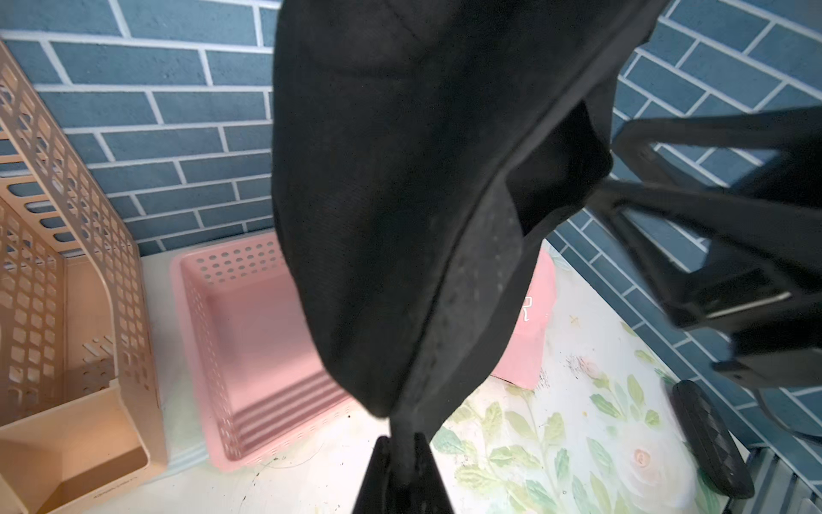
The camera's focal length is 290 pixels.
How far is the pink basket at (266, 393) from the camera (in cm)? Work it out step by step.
Actual size ≈ 26.0 cm
Edge pixels: (223, 242), (286, 445)
Apparent size = √((286 − 223)² + (445 − 242)²) = 213 px
Depth = focal length × actual size ÷ apparent size = 290 × 26.0 ÷ 213 = 35.4 cm
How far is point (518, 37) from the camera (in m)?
0.060
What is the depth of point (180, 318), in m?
0.323
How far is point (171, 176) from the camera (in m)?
0.402
